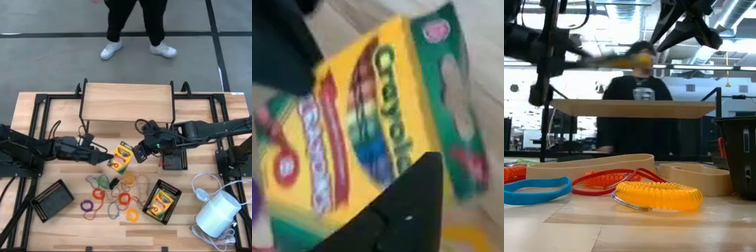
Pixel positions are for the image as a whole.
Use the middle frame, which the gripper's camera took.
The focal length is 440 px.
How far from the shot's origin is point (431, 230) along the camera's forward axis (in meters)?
0.081

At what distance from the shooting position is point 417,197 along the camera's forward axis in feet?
0.262

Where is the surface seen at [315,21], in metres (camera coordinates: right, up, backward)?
(-0.060, 0.102, -0.429)

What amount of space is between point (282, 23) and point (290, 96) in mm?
34

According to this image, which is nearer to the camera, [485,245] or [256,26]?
[256,26]

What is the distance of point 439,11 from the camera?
151 mm

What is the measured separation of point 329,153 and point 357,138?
0.050 feet

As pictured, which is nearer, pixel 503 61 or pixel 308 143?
pixel 308 143

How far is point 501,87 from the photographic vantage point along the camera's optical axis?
12.64 inches

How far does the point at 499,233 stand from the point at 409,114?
18.8 centimetres

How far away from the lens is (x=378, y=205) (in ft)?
0.254

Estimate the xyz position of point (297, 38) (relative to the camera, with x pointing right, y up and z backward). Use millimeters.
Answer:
(-35, 38, -195)

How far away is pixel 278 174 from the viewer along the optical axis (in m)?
0.195

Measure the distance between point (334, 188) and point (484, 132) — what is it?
0.179 meters

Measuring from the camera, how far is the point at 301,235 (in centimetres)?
18.3

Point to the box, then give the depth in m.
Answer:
(366, 125), 0.161 m

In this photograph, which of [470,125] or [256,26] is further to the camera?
[256,26]

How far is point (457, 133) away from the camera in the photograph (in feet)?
0.472
